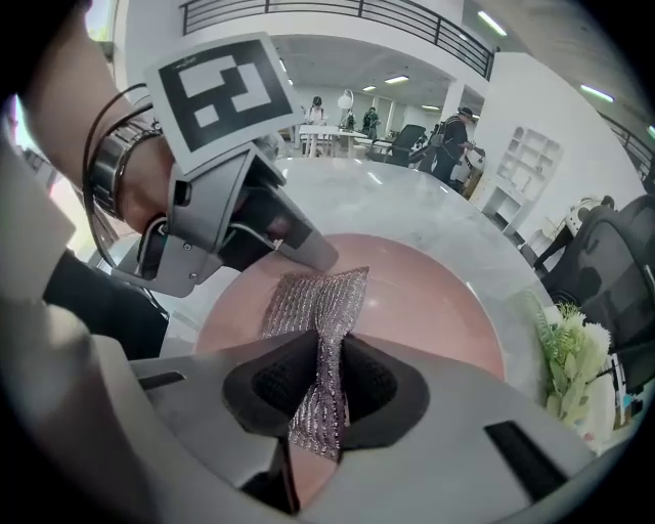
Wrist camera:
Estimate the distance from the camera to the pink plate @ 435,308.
0.146 metres.
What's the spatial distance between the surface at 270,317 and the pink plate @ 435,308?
0.170 metres.
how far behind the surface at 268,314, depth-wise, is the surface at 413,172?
0.400 metres.
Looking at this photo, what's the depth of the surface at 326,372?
0.096 metres.
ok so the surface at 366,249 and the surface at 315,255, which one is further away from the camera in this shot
The surface at 366,249.
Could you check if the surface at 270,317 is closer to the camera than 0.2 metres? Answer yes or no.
Yes.
